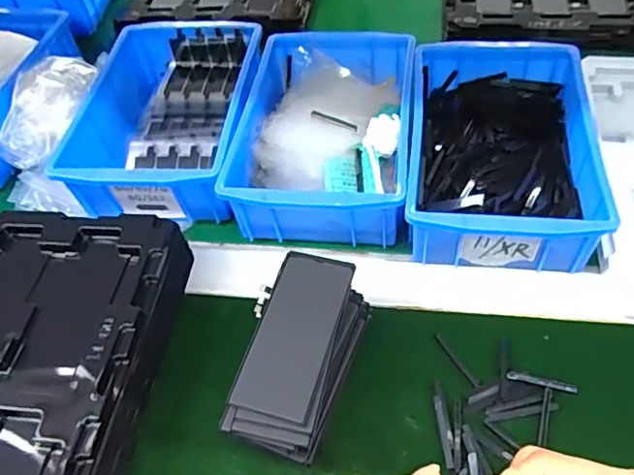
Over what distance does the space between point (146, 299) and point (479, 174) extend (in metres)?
0.263

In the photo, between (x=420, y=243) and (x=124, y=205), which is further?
(x=124, y=205)

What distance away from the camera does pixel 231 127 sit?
0.418 m

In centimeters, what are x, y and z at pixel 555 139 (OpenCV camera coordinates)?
(19.5, -8.0, 42.9)

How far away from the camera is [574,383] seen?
12.90 inches

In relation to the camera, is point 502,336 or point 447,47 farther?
point 447,47

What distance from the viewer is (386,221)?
0.390m

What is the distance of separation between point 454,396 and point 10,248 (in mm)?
328

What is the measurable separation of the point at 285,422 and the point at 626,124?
38.7cm

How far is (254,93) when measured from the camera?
1.461 feet

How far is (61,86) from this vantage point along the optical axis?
0.467m

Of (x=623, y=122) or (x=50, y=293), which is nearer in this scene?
(x=50, y=293)

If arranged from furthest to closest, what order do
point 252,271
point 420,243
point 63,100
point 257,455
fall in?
point 63,100 → point 252,271 → point 420,243 → point 257,455

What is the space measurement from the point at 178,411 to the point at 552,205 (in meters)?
0.301

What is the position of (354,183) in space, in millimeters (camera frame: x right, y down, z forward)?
(29, -42, 417)

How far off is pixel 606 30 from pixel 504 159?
0.737 feet

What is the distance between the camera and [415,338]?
35.7 cm

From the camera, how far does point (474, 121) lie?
444 millimetres

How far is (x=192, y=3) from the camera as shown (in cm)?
62.0

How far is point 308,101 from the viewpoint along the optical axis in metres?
0.463

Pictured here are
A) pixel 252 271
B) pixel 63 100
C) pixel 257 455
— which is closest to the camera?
pixel 257 455

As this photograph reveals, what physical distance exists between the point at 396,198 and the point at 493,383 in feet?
0.436

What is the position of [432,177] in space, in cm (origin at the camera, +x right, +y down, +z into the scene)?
(9.2, -4.7, 42.0)
